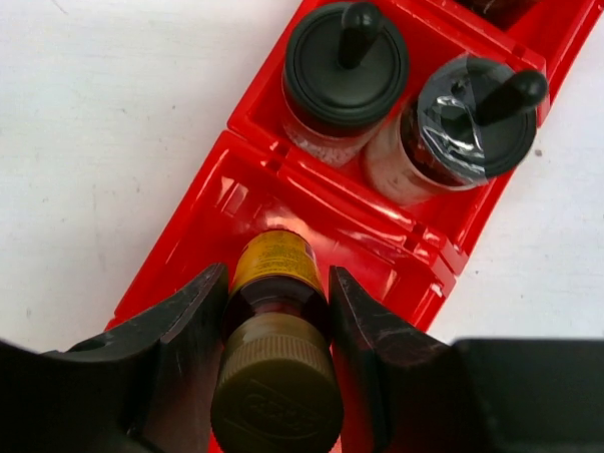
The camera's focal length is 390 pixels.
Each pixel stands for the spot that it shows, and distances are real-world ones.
distance from point <560, 328> to point <337, 359> is roughly 28 centimetres
Comparing point <326, 147> and point <337, 359>, the more distant object is point <326, 147>.
Looking through the camera, point <316, 208> is about 23 centimetres away.
Measured in 3D, the distance from point <122, 212> to point <326, 147> is 16 centimetres.
From where the picture was taken, point <560, 328> is about 31 centimetres away.
The camera depth at point <14, 339> is 28 centimetres.
